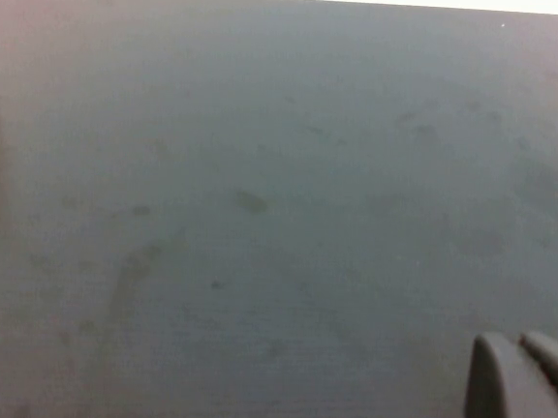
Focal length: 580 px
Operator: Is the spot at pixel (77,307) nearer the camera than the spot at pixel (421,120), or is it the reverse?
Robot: the spot at pixel (77,307)
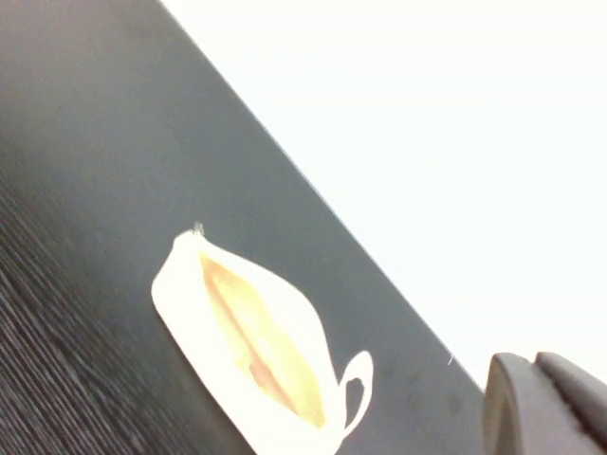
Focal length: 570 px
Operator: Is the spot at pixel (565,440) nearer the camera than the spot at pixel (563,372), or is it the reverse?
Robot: the spot at pixel (565,440)
